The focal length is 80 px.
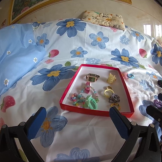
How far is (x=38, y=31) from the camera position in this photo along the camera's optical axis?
0.613 metres

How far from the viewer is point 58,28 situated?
23.08 inches

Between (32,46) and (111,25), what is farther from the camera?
(32,46)

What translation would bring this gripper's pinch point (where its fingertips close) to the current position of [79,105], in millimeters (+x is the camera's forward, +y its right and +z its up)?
(91, 2, -31)

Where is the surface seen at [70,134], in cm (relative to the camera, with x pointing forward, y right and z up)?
(15.3, -2.5, -12.9)

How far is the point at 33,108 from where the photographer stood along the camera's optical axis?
23.3cm

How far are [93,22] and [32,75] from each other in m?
0.706

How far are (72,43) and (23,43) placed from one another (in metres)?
0.525

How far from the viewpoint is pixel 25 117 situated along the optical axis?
0.641 ft

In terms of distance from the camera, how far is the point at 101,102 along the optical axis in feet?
0.760

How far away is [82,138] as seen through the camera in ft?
0.463

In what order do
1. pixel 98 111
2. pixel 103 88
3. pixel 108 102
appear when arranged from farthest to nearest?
pixel 103 88 → pixel 108 102 → pixel 98 111

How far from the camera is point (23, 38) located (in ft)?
1.765

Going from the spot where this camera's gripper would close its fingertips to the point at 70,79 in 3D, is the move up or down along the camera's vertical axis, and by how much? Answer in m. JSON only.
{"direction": "up", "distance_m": 0.049}

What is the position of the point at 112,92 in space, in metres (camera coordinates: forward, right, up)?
(0.261, 0.116, -0.042)

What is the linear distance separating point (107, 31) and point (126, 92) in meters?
0.614

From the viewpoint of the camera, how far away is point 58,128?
6.67 inches

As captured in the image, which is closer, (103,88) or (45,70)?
(103,88)

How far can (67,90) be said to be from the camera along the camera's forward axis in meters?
0.257

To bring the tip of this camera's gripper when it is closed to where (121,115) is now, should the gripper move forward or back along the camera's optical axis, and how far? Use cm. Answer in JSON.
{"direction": "back", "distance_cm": 4.8}

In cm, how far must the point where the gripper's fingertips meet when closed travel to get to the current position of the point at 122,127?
8.2

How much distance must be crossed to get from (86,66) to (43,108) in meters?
0.369

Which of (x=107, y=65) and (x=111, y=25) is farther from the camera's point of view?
(x=111, y=25)

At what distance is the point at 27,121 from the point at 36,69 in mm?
557

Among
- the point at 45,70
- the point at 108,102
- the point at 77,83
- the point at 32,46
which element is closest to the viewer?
the point at 108,102

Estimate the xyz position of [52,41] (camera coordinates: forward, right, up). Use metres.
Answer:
(0.647, -0.279, 0.398)

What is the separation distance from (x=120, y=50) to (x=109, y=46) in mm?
116
